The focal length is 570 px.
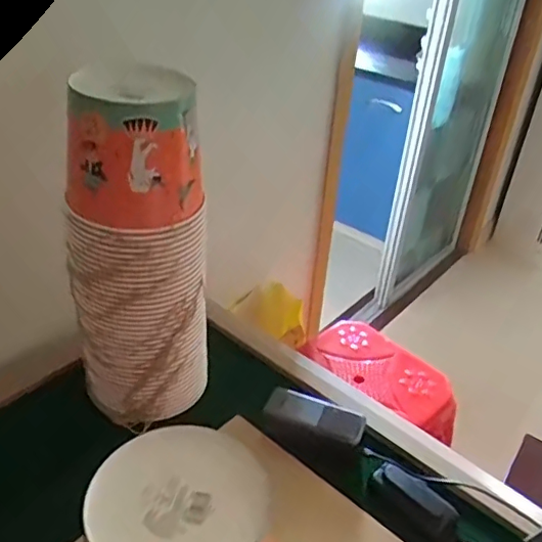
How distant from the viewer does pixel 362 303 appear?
2.323 meters

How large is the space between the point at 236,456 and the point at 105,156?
324 millimetres

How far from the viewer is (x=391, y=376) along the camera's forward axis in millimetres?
1079

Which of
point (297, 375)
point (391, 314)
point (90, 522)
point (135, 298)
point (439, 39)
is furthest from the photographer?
point (391, 314)

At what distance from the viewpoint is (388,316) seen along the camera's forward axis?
2.376 meters

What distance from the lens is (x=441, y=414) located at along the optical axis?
1.076 meters

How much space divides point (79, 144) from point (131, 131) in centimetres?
6.2

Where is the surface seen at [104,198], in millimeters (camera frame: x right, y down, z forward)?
(-175, -76, 600)

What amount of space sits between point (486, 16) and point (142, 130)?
2016 millimetres

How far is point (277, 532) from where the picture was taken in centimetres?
72.8

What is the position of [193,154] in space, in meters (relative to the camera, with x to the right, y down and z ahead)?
(-0.085, -0.127, 0.625)

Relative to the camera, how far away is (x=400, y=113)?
2217 mm

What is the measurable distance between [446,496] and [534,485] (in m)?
0.553

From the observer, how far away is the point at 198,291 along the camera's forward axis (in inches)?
27.74

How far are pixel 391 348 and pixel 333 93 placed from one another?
0.614m

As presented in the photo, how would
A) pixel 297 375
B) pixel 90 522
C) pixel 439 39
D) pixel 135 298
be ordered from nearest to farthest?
pixel 90 522, pixel 135 298, pixel 297 375, pixel 439 39

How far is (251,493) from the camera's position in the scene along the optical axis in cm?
41.5

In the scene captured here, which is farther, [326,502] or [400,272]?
[400,272]

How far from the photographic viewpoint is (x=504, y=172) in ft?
8.913

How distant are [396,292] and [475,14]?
1.062 meters

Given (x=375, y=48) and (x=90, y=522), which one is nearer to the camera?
(x=90, y=522)

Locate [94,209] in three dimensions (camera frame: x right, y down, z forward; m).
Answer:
(-0.189, -0.066, 0.612)

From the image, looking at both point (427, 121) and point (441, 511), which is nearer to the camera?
point (441, 511)
